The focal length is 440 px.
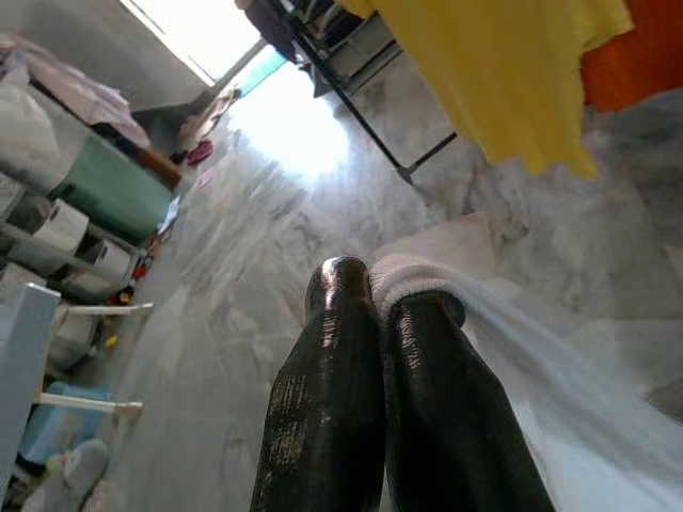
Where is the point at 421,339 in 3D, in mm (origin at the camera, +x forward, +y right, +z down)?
(69, 12, 14)

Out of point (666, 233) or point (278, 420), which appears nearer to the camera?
point (278, 420)

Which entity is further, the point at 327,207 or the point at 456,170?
the point at 327,207

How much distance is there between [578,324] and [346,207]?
80.9 cm

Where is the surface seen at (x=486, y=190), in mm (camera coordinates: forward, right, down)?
(1112, 365, -167)

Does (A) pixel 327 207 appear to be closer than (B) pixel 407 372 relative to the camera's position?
No

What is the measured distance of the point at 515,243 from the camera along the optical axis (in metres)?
0.982

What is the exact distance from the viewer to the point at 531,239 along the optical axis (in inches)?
37.86

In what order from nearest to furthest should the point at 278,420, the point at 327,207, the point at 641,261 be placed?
the point at 278,420 → the point at 641,261 → the point at 327,207

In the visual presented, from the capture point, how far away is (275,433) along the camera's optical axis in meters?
0.060

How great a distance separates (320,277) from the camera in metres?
0.085

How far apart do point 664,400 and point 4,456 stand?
894mm

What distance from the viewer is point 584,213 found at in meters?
0.923

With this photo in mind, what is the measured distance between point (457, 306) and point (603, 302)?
88.8 centimetres

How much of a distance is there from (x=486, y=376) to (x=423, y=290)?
2.1 cm

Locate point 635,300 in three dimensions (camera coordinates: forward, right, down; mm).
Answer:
(804, 547, 86)

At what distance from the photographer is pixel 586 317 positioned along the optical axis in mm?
828

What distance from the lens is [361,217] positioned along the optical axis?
136.1 cm

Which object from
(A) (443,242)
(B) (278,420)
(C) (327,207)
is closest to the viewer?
(B) (278,420)

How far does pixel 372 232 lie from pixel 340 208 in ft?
0.673

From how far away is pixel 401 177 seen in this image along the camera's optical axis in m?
1.340

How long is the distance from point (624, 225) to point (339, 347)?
98.7cm

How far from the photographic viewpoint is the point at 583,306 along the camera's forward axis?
83.9 centimetres
